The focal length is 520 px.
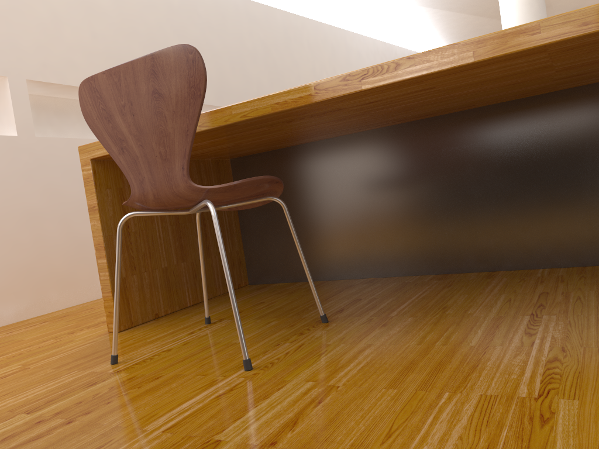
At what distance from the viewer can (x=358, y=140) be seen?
196cm

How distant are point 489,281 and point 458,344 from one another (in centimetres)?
63

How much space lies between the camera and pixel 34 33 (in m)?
2.39

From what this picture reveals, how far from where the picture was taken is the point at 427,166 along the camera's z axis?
6.03ft

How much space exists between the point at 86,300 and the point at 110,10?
1546mm

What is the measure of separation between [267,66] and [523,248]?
9.65ft

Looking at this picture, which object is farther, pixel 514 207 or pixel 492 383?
pixel 514 207

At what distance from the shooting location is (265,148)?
203 centimetres

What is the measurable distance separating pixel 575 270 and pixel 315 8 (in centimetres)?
444

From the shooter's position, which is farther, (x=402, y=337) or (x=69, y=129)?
(x=69, y=129)

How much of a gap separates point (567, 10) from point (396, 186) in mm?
7640

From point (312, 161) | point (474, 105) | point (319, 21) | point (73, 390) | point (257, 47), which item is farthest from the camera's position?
point (319, 21)

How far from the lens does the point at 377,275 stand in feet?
6.49

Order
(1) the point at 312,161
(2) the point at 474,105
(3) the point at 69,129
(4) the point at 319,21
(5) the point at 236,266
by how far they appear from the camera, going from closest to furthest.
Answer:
(2) the point at 474,105 → (1) the point at 312,161 → (5) the point at 236,266 → (3) the point at 69,129 → (4) the point at 319,21

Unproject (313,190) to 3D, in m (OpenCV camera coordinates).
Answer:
(0.06, -0.14, 2.07)

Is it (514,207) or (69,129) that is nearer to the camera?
(514,207)

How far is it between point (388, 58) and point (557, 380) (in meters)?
6.47

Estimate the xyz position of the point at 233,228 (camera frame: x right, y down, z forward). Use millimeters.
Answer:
(-285, 16, 2226)

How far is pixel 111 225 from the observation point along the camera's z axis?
65.9 inches

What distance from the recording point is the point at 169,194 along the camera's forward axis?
119 centimetres

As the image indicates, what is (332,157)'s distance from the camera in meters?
2.02

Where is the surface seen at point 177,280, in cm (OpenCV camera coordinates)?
(-45, 21, 191)

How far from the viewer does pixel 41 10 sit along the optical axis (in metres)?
2.43
